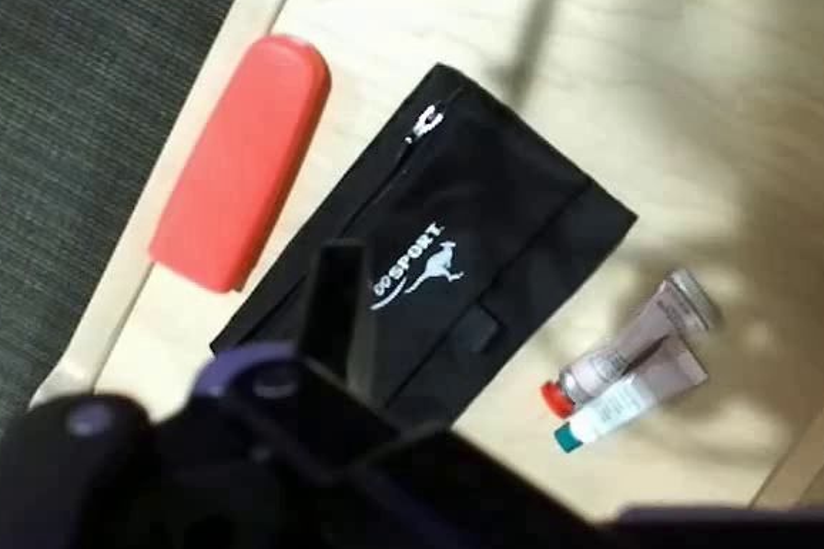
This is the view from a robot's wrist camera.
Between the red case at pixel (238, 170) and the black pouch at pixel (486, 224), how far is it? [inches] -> 4.2 inches.
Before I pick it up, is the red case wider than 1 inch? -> Yes.
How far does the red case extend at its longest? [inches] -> 4.5 inches.
